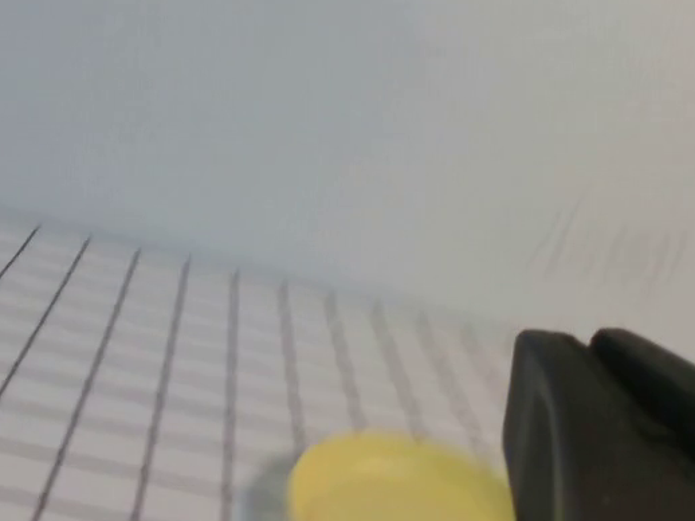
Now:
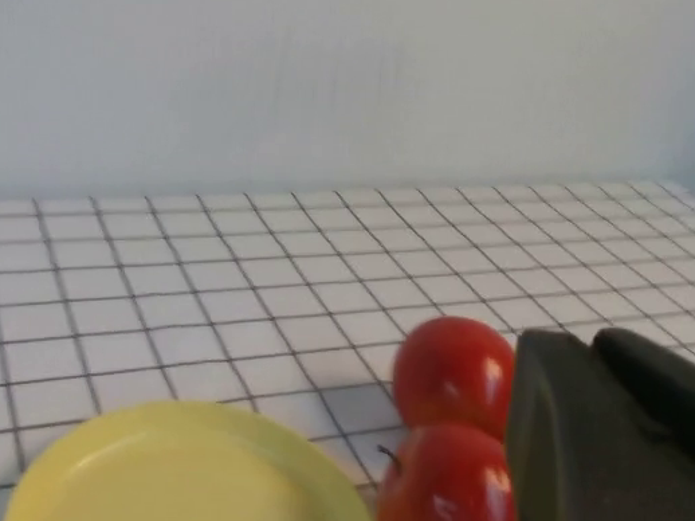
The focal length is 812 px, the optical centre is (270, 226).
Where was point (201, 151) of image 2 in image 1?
[478, 273]
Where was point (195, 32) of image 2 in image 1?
[494, 166]
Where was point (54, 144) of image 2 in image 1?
[357, 239]
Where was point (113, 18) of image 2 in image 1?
[430, 142]
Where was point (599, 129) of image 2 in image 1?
out of view
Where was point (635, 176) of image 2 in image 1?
out of view
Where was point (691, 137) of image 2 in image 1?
out of view
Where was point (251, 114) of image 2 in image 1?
[530, 249]
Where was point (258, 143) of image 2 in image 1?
[531, 277]
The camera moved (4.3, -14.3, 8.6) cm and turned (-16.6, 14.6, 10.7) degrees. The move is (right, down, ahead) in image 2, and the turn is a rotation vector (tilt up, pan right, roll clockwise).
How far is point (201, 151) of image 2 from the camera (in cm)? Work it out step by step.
Match in image 1: (478, 273)
Lens distortion: small
With the camera's turn undone = (478, 273) rotated by (16.6, -14.6, -10.7) degrees = (252, 16)
Shift in y = 16 − 151 = -135 px
Pixels from centre = 16 − 226 = -210 px
Depth = (focal length × move down − pixels from centre × move ahead) / shift = (812 × (-14.3) − (-210) × 8.6) / (-135) = (-11611.6 − (-1806)) / (-135) = -9805.6 / (-135) = 72.6 cm
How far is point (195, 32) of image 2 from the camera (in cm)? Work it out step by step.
Match in image 1: (494, 166)
Lens distortion: small
With the camera's turn undone = (494, 166) rotated by (16.6, -14.6, -10.7) degrees = (251, -100)
Shift in y = -100 − 32 = -132 px
Pixels from centre = -100 − 226 = -326 px
Depth = (focal length × move down − pixels from centre × move ahead) / shift = (812 × (-14.3) − (-326) × 8.6) / (-132) = (-11611.6 − (-2803.6)) / (-132) = -8808 / (-132) = 66.7 cm
